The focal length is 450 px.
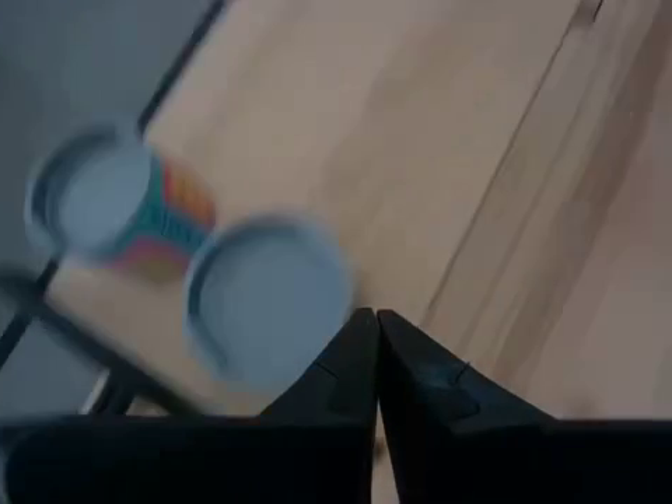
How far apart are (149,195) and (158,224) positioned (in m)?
0.016

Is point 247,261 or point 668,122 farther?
point 668,122

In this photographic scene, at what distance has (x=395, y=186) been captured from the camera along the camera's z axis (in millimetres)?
223

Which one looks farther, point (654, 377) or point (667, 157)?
point (667, 157)

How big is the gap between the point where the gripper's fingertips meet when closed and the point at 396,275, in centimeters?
10.4

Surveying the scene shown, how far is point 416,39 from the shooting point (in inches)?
9.55

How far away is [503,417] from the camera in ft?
0.192

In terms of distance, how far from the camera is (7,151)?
1.738 m

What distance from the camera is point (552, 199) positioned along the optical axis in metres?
0.350

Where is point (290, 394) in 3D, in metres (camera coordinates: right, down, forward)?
(-0.007, 0.021, 0.066)

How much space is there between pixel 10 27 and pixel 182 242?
2366 mm

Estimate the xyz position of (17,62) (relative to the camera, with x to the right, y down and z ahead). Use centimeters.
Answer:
(-131.0, -78.1, 186.9)

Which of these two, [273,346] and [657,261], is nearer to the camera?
[273,346]

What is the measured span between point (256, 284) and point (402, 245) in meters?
0.076

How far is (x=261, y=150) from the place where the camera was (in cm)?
24.8

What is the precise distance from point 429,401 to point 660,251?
1.110 feet

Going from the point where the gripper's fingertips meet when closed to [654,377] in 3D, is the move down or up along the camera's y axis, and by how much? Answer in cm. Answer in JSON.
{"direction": "down", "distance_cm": 6.5}

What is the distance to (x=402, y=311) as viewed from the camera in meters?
0.205

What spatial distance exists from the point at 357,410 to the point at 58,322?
0.670 ft

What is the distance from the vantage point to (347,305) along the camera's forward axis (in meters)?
0.159

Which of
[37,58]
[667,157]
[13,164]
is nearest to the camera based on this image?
[667,157]

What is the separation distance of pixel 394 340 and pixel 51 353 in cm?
166.2

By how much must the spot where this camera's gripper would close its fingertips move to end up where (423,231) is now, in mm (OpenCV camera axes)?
(30, -30, 104)

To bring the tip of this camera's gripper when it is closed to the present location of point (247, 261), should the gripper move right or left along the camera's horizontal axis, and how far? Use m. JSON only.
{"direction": "left", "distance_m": 0.045}

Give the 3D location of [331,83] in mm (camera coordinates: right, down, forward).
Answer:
(-3, -92, 248)

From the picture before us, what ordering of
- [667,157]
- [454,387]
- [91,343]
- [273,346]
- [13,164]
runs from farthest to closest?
[13,164]
[667,157]
[91,343]
[273,346]
[454,387]

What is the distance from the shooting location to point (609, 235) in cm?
33.2
